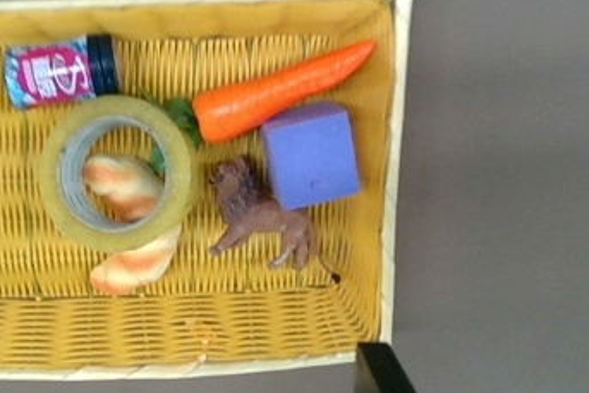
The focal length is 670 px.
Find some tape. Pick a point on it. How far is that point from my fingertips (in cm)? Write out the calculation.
Where the fingertips would meet: pixel (166, 357), depth ~ 16.4 cm
Tape: pixel (57, 177), depth ~ 47.8 cm
Forward = object depth - fingertip depth = 47.8 - 16.4 = 31.4 cm
Right of the fingertips ~ -9.9 cm
Down from the fingertips ~ -1.5 cm
Total distance = sqrt(forward**2 + right**2 + down**2) = sqrt(31.4**2 + (-9.9)**2 + (-1.5)**2) = 33.0 cm
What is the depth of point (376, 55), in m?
0.48
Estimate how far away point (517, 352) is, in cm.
58.8
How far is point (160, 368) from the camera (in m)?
0.51
